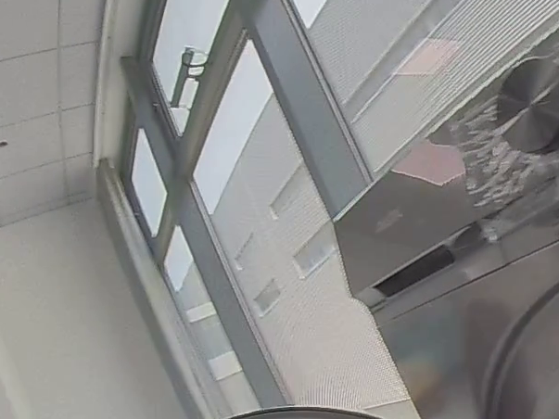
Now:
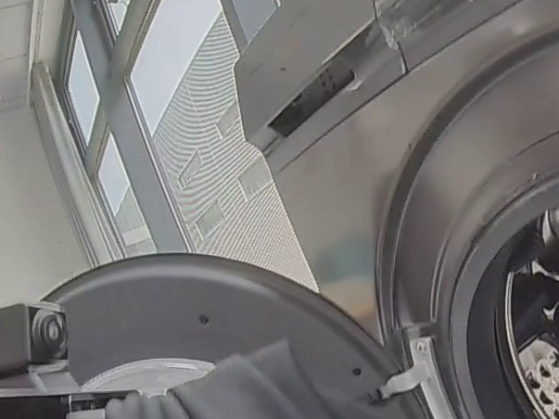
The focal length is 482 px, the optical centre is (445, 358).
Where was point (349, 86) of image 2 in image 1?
[451, 266]
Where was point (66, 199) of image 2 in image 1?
[133, 284]
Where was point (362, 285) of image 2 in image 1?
out of view
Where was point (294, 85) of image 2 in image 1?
[397, 258]
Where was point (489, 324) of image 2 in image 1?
out of view
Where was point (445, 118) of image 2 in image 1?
[541, 303]
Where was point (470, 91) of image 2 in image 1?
out of view
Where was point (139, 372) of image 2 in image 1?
out of view
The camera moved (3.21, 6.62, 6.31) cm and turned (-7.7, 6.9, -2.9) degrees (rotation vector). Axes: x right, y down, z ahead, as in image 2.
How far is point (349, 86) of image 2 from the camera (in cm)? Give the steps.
In image 1: (451, 266)
Lens distortion: too large to triangulate
Depth by eye ≈ 31.3 cm
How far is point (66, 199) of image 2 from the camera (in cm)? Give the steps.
In image 1: (133, 284)
Lens distortion: too large to triangulate
Depth by eye ≈ 292.2 cm
